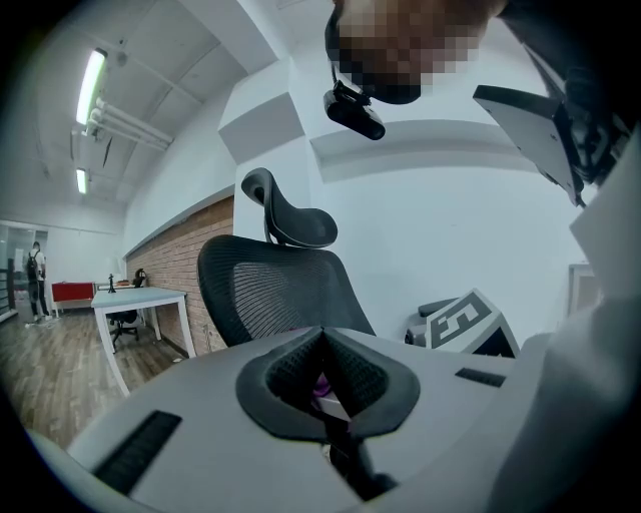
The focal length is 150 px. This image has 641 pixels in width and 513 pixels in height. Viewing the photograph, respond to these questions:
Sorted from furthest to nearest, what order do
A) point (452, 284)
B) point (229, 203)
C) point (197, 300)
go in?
point (197, 300), point (229, 203), point (452, 284)

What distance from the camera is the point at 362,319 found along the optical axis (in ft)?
1.622

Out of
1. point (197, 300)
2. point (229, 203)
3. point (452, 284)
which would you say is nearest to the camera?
point (452, 284)

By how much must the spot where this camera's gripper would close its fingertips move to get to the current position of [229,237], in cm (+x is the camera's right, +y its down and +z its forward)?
(-11.8, -7.4, 6.3)

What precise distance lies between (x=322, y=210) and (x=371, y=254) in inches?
11.41

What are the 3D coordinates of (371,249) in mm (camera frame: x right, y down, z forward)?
(228, -20, 625)

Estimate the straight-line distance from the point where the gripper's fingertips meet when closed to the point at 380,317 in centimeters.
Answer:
59.4

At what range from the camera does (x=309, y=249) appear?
0.437 m

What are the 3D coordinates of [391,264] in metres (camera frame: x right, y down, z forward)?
(0.306, 0.040, 0.594)

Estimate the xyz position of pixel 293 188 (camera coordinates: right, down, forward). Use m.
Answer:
(-0.092, -0.254, 0.552)

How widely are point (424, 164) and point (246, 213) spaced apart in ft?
2.775

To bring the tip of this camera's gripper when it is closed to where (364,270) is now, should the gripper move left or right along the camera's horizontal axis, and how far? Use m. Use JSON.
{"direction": "right", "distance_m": 0.191}

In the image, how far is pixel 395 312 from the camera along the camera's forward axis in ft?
1.895

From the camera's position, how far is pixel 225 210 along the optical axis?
38.04 inches

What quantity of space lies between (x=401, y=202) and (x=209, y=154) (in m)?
1.335

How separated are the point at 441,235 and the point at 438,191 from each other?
0.649 feet

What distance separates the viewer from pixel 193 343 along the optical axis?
111.7cm

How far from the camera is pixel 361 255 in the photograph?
63.9 cm

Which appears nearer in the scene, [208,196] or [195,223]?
[208,196]

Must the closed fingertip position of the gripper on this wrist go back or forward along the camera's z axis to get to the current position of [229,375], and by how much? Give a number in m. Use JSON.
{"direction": "back", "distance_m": 0.061}

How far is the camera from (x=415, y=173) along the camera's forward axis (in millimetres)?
566

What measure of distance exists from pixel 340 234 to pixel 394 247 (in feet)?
0.792

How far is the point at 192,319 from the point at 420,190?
1.926 m

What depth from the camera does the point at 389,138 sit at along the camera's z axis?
0.565 meters

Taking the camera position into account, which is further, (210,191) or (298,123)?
(210,191)

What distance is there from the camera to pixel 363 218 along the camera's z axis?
641mm
